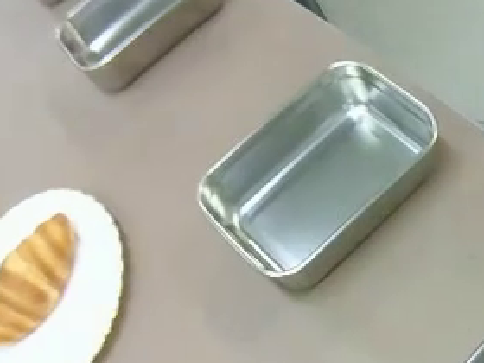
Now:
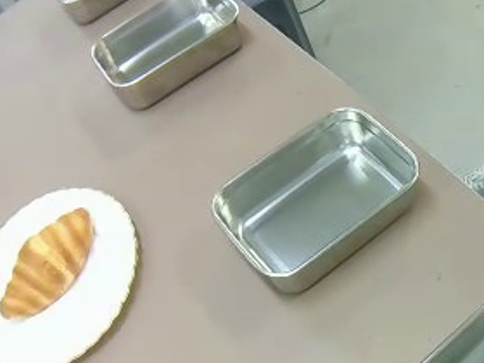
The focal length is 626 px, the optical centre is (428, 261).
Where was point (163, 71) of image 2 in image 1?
[134, 45]
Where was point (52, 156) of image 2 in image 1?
[27, 156]
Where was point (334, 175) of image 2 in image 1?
[339, 142]
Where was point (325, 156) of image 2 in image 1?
[327, 121]
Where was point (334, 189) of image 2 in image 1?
[341, 158]
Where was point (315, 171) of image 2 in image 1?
[316, 140]
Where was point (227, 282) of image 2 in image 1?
[226, 282]
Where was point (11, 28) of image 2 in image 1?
out of view
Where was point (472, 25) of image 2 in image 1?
out of view
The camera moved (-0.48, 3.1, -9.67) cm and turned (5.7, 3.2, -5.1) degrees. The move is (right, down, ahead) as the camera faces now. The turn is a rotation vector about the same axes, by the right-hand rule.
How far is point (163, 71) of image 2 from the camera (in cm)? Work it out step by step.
Same point in image 1: (134, 45)
Lens distortion: too large to triangulate
Estimated depth: about 68.3 cm
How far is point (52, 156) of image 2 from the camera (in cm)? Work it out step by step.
Same point in image 1: (27, 156)
Lens distortion: too large to triangulate
Estimated depth: about 68.8 cm
